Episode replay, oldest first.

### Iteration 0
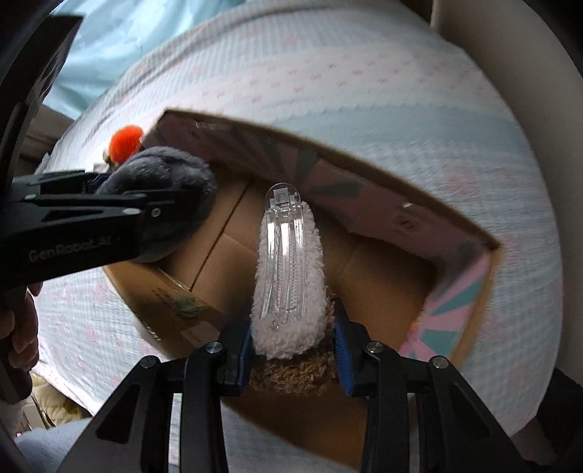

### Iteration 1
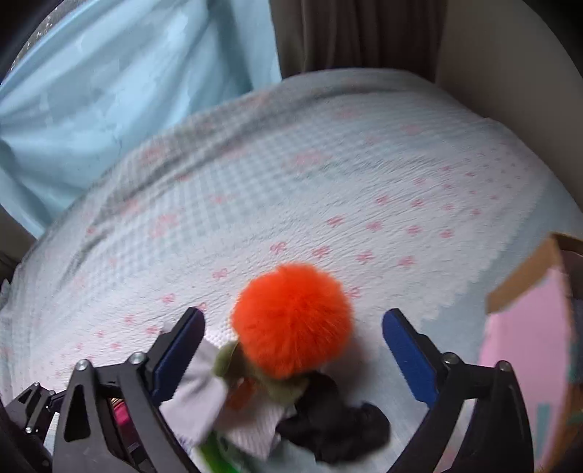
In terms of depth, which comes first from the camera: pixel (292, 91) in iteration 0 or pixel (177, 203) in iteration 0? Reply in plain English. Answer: Closer: pixel (177, 203) in iteration 0

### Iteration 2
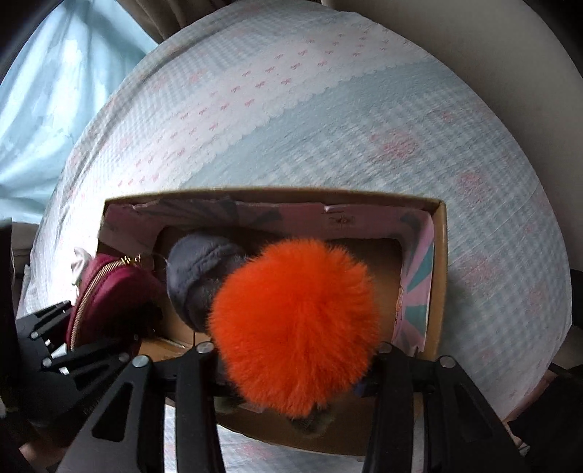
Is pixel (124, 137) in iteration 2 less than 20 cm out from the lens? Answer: no
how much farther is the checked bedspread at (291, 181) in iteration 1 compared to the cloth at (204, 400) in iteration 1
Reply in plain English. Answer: Something like 14.3 cm.
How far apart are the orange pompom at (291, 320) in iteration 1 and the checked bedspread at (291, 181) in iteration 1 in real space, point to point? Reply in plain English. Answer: It comes to 18.2 cm.
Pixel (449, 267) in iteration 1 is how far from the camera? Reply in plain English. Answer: The depth is 16.5 cm.
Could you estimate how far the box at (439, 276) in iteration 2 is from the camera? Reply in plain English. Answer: The camera is 9.3 cm from the box at (439, 276) in iteration 2.
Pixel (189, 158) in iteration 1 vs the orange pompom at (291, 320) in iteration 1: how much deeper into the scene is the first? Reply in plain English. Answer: Roughly 20.1 cm farther from the camera.
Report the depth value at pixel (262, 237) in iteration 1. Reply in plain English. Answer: It's roughly 21.7 cm from the lens.
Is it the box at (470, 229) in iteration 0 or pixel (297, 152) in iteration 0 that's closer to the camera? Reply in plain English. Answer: Going with the box at (470, 229) in iteration 0.
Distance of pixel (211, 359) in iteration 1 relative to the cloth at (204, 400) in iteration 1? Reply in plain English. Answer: My estimate is 3.2 cm.
